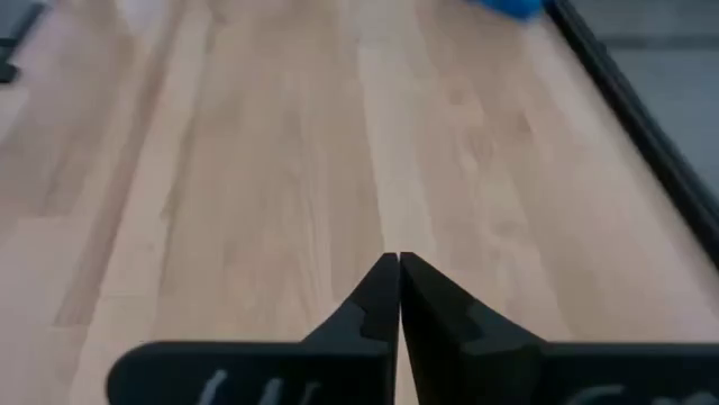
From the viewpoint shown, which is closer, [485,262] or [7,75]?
[485,262]

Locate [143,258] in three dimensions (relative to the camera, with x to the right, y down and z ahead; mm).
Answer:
(-184, 47, 306)

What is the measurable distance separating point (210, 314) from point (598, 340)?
0.308 m

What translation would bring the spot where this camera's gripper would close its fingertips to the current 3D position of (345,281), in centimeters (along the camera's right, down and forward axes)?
(-2.2, 4.7, 19.3)

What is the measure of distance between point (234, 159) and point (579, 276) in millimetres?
343

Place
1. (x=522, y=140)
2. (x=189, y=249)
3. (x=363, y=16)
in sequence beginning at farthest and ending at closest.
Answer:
1. (x=363, y=16)
2. (x=522, y=140)
3. (x=189, y=249)

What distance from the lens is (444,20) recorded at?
0.526m

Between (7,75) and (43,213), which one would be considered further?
(7,75)

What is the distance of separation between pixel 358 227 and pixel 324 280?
0.059 metres

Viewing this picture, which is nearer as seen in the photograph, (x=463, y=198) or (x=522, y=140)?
(x=463, y=198)

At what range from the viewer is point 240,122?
0.398 metres

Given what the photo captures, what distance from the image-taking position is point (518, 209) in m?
0.349

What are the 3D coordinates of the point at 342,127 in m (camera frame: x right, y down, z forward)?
(-0.018, -0.084, 0.399)

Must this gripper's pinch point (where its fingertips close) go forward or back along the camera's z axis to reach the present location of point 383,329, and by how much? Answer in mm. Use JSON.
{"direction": "back", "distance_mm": 47}

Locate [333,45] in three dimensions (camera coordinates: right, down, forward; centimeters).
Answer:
(-3.4, -21.1, 48.2)

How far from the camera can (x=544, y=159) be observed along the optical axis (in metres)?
0.386

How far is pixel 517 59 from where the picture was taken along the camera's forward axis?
1.581ft

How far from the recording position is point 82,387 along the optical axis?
251 mm

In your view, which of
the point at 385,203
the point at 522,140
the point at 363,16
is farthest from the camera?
the point at 363,16

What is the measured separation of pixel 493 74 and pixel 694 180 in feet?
0.788

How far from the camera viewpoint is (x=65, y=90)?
1.357ft

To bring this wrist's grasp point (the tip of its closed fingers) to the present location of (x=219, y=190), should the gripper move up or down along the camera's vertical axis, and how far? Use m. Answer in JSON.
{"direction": "up", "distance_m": 0.031}

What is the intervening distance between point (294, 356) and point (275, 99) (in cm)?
41.8

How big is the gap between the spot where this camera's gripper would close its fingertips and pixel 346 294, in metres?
0.196

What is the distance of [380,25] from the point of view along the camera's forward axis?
1.681ft

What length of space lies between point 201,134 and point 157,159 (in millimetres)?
50

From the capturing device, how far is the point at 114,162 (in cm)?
36.1
